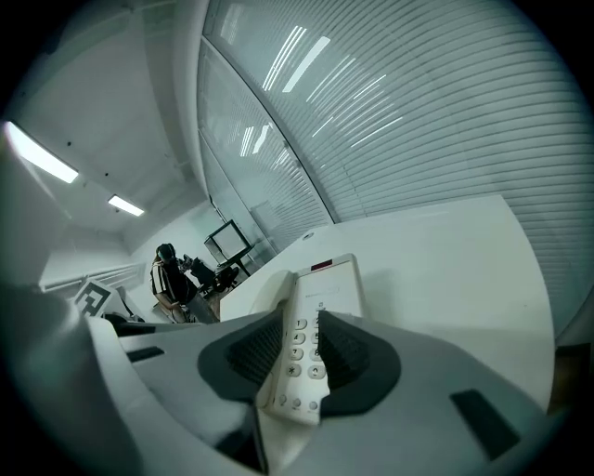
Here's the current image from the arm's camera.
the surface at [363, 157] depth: 40.8 centimetres.
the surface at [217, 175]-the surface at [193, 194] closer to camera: The surface at [217, 175].
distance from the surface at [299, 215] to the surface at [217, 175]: 159.5 centimetres.
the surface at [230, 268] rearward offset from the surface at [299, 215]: 161.9 centimetres.
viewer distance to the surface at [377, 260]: 28.2 centimetres.
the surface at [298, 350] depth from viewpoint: 14.0 centimetres.
